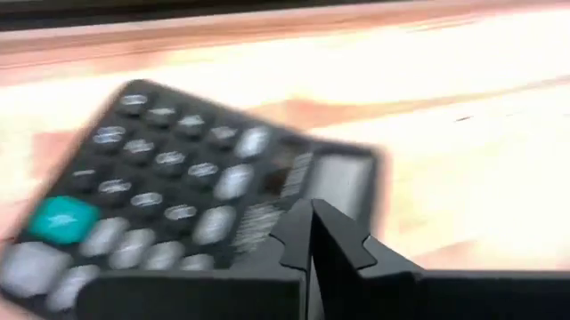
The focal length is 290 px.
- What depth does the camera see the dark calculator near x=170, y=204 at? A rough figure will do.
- 155 mm
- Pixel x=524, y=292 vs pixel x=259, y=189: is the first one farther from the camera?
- no
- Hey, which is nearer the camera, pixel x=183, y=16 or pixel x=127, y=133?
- pixel x=127, y=133
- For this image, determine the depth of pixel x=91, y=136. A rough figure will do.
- 160 mm
